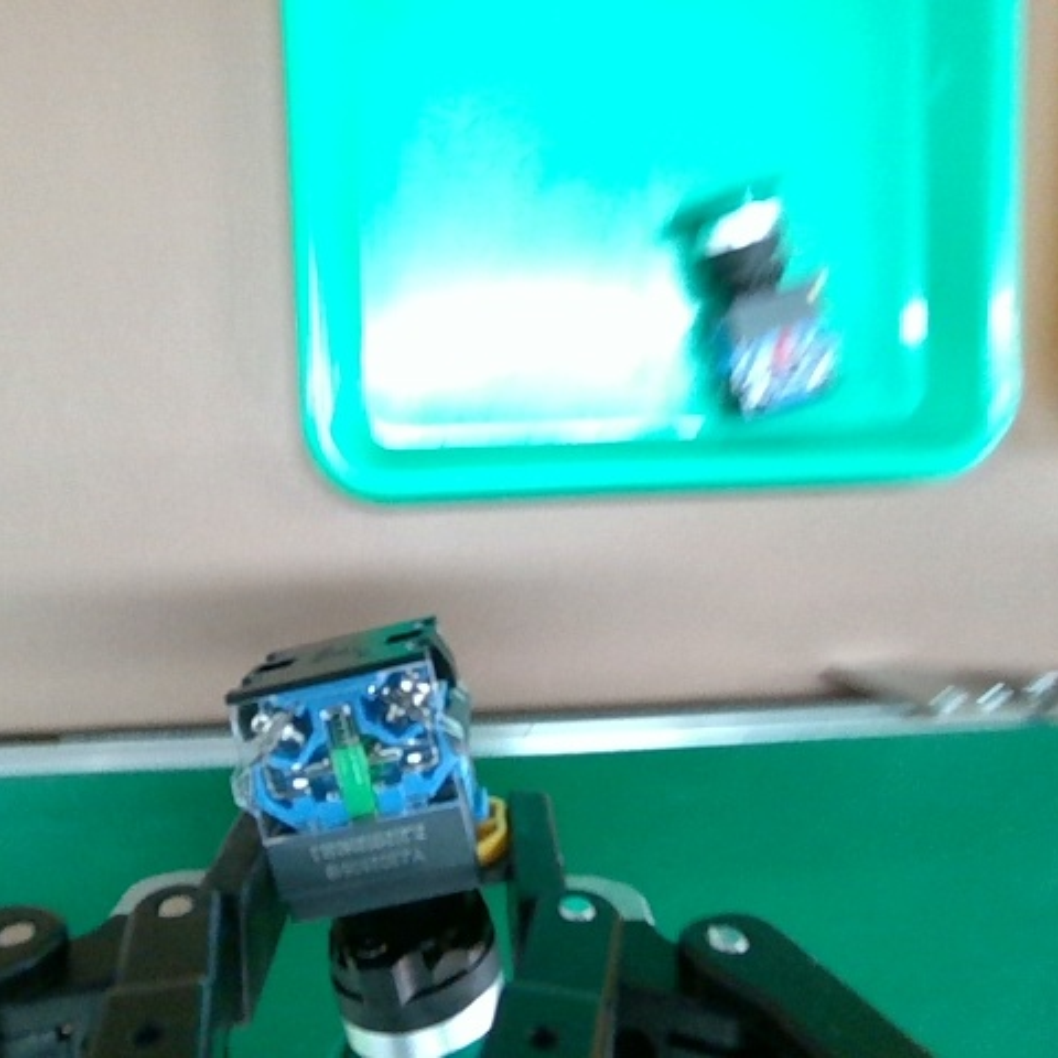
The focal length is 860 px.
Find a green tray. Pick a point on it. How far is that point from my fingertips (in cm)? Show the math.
Where the fingertips would meet: pixel (403, 843), depth ≈ 16.4 cm
Green tray: pixel (501, 159), depth ≈ 31.2 cm
Forward = object depth − fingertip depth = 31.2 − 16.4 = 14.8 cm
Right of the fingertips ≈ 2.6 cm
Down from the fingertips ≈ -19.7 cm
Total distance = √(forward² + right² + down²) = √(14.8² + 2.6² + (-19.7)²) = 24.8 cm
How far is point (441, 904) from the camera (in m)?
0.141
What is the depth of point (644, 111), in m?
0.313
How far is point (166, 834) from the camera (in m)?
0.254
